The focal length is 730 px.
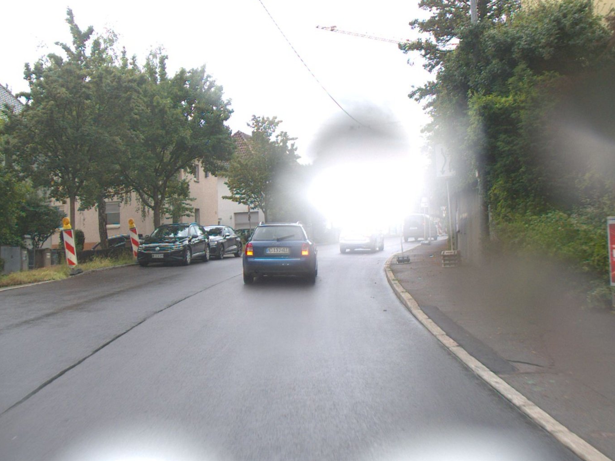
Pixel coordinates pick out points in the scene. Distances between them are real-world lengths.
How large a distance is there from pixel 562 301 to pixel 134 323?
21.7 feet

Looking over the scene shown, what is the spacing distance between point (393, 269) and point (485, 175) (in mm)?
5168

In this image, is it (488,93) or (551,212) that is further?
(488,93)

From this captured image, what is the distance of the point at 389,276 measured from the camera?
1881 cm

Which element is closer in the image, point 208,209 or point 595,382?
point 595,382

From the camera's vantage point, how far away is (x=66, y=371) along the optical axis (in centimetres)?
719

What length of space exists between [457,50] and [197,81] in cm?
1876

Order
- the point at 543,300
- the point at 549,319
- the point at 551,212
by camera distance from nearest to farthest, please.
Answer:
the point at 549,319, the point at 543,300, the point at 551,212

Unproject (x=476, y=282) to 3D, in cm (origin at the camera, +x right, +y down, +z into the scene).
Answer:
(340, 100, 1478)

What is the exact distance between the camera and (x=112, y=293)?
15532 mm

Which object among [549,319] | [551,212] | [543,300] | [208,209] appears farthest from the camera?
[208,209]

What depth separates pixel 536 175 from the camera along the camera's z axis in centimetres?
1413

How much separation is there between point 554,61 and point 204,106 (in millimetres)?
18446

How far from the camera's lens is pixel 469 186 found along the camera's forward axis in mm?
20451

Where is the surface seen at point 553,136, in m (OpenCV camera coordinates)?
(4.90, -1.80, 14.65)

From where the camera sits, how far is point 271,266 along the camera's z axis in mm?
16306

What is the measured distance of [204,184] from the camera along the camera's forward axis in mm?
50970

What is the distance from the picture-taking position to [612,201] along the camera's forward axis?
1241cm

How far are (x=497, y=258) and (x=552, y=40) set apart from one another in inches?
174

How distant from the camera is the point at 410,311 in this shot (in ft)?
39.0

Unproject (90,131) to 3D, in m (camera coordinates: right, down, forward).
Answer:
(-6.91, -2.99, 22.95)

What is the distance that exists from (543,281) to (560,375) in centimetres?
530

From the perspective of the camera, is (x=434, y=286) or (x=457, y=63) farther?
(x=457, y=63)
